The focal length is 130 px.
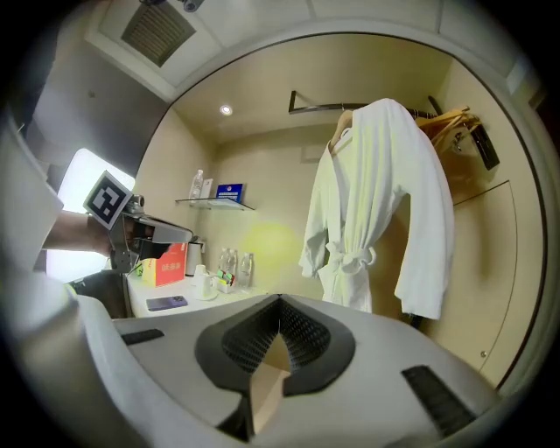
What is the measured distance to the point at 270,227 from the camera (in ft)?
2.56

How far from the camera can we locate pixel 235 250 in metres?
0.84

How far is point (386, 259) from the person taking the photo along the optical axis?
549 mm

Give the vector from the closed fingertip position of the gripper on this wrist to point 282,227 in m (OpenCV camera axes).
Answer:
(0.006, -0.042, 0.651)

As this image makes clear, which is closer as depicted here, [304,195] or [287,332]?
[287,332]

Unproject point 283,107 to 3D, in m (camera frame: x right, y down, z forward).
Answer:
(0.004, -0.751, 0.677)

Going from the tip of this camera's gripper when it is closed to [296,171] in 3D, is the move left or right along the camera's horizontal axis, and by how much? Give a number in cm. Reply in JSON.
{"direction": "right", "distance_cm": 9.1}

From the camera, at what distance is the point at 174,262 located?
0.59 m

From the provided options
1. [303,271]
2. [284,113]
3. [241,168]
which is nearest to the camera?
[303,271]

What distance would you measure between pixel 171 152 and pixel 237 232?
758 mm

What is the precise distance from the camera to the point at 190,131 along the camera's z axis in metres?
0.80

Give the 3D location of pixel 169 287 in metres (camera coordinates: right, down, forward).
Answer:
(-0.567, 0.308, 0.513)

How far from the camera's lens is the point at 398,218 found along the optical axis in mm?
553

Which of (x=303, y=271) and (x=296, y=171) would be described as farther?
(x=296, y=171)

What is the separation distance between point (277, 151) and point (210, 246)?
839mm

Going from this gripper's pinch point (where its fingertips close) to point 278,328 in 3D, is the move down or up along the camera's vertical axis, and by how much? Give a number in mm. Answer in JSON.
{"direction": "down", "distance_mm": 34}

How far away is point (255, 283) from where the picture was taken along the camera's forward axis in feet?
2.51

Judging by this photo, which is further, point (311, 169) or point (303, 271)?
point (311, 169)

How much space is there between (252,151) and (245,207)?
46.7 cm

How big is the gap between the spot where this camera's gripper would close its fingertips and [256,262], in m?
0.71

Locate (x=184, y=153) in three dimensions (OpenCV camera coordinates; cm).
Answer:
(-74.5, -55.0, 80.2)

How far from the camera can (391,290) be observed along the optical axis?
51.3 centimetres

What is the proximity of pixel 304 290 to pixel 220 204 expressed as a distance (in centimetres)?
71.8

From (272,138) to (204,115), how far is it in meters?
0.56

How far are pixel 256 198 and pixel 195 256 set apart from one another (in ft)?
1.84

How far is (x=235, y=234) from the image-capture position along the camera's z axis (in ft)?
2.81

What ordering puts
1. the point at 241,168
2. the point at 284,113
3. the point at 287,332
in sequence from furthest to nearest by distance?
the point at 241,168 → the point at 284,113 → the point at 287,332
